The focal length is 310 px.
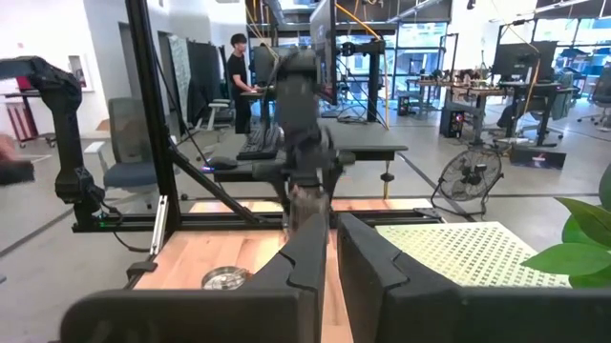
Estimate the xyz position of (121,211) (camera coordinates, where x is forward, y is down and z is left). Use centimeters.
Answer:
(92.8, 11.1, 54.8)

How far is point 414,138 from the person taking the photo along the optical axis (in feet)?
16.578

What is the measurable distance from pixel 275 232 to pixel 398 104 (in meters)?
5.239

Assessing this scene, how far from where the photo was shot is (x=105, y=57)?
4.038 metres

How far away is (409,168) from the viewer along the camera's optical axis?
3801mm

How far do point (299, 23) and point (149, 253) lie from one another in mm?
4846

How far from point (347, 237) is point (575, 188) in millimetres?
4169

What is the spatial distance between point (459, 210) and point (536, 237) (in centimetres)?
61.5

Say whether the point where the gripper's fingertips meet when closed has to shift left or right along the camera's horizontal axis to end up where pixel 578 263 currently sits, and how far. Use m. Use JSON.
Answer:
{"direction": "right", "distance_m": 0.132}

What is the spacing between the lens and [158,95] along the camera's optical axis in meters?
0.730

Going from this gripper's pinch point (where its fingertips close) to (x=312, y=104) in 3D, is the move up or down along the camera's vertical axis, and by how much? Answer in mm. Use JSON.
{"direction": "up", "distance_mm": 120}

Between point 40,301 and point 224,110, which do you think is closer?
point 40,301

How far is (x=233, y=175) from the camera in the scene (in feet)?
3.613

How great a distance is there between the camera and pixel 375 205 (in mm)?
977

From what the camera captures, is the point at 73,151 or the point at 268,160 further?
the point at 268,160

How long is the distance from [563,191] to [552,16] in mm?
3293

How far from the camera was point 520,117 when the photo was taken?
4593 mm

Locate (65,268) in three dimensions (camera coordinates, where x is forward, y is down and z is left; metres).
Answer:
(1.925, 0.586, 1.495)

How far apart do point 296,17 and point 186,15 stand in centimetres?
171.3

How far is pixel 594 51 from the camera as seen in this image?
4822 millimetres

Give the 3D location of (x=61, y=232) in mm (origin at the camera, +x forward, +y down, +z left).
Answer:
(2320, 438, 1830)

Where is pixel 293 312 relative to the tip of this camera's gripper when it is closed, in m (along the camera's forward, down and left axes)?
(-0.072, -0.002, 0.012)

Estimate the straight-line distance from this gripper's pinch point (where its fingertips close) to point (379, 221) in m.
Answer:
0.779

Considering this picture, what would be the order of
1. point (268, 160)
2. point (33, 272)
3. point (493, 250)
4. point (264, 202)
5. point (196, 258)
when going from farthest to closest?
point (33, 272) → point (268, 160) → point (264, 202) → point (196, 258) → point (493, 250)

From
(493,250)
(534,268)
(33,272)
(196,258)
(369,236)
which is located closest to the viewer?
(369,236)

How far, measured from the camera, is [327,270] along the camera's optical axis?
67.9cm

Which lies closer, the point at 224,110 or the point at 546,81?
the point at 224,110
